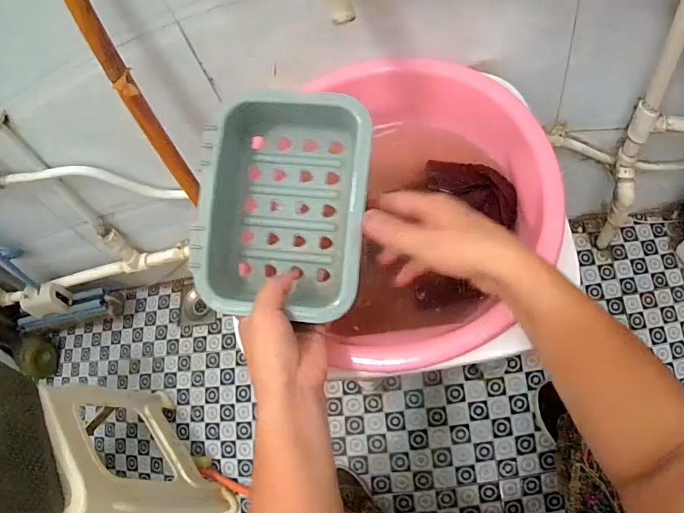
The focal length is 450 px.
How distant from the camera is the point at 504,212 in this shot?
437 millimetres

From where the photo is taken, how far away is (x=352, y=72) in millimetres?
503

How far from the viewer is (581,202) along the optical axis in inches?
31.06

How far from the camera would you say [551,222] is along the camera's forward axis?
1.241 ft

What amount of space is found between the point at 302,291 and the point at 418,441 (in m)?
0.473

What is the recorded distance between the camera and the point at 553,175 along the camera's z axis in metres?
0.387

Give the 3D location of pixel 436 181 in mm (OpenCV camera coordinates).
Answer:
(104, -84, 482)

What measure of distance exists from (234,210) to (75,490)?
0.461 m

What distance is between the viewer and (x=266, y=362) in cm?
29.9

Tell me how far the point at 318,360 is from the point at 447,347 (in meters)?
0.121

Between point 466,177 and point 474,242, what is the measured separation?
19.0cm

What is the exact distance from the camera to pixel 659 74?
42.5cm

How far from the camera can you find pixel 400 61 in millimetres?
478

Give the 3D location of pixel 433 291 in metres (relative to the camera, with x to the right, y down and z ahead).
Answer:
(0.090, 0.035, 0.433)

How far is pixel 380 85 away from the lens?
1.689 feet

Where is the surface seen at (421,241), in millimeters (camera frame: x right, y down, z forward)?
(55, -10, 308)
